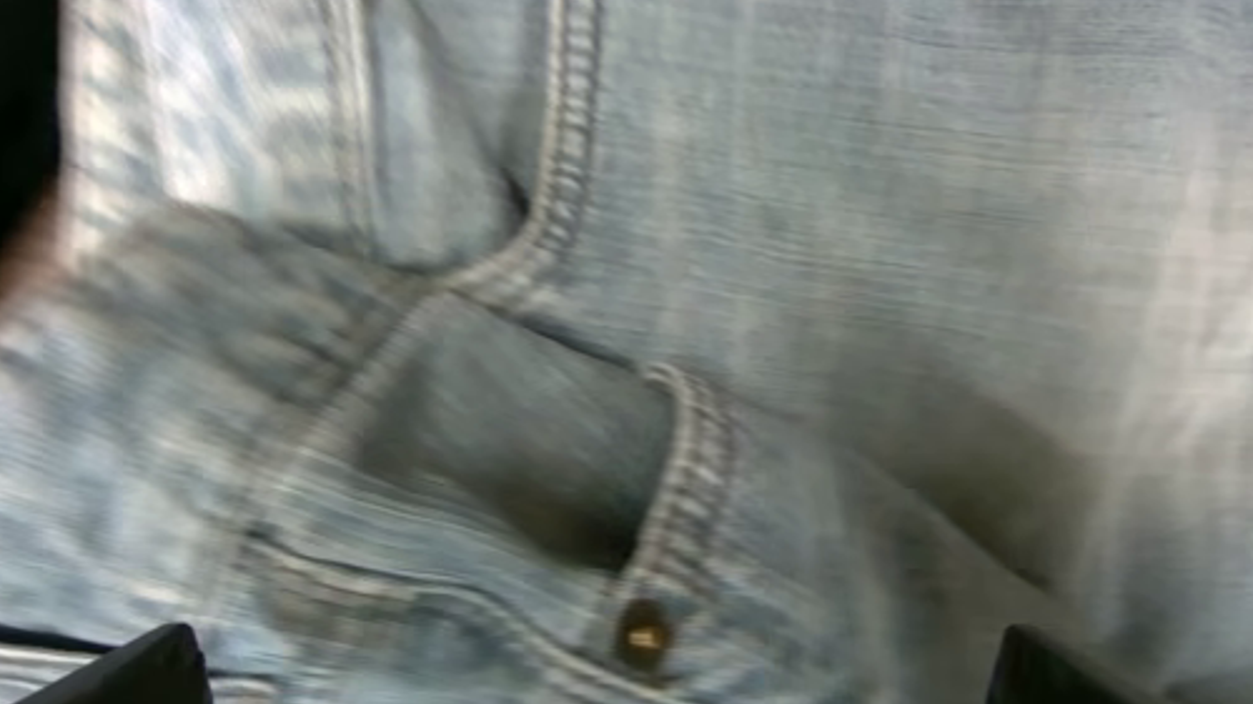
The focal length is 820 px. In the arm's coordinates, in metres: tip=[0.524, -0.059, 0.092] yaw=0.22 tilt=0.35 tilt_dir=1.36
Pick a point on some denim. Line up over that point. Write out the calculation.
Denim: pixel (773, 279)
Spot straight below the gripper: (572, 584)
Error right in the picture ≈ 0.057 m
Error up in the picture ≈ 0.044 m
Picture right, in the arm's axes = (cos(yaw), sin(yaw)) = (cos(0.22), sin(0.22)) = (0.976, 0.218)
Picture up, in the arm's axes = (-sin(yaw), cos(yaw)) = (-0.218, 0.976)
Move = error right · picture right + error up · picture up = 0.057 · (0.976, 0.218) + 0.044 · (-0.218, 0.976) = (0.046, 0.055) m
Target = tip + move = (0.524, -0.059) + (0.046, 0.055) = (0.570, -0.004) m
Length of the move = √(0.046² + 0.055²) = 0.072 m
Lined up to begin with (within 0.02 m)? 0.072 ≥ 0.02, so no
